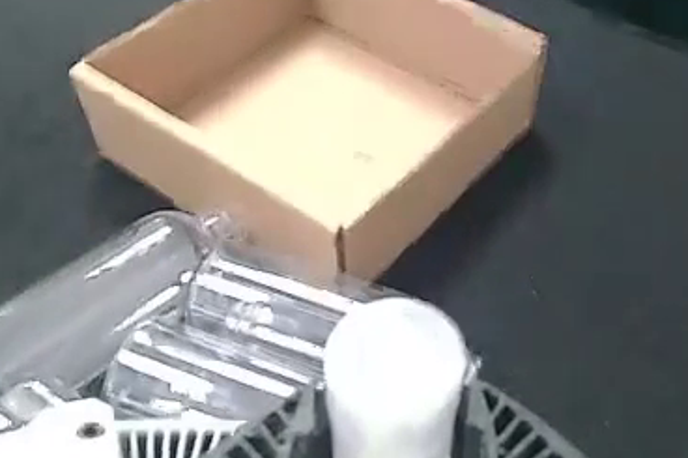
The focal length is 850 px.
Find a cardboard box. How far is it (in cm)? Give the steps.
Pixel: (320, 98)
Edge pixels: (146, 21), (478, 175)
Size in pixels = sqrt((478 - 146)^2 + (175 - 21)^2) = 366 px
True size: about 16.9 cm
Depth = focal length * true size / size in pixels = 850 * 16.9 / 366 = 39.2 cm
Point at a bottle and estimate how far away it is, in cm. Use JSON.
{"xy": [399, 412], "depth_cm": 11.7}
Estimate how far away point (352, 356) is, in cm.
12.0
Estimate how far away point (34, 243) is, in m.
0.35
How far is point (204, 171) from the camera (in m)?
0.35
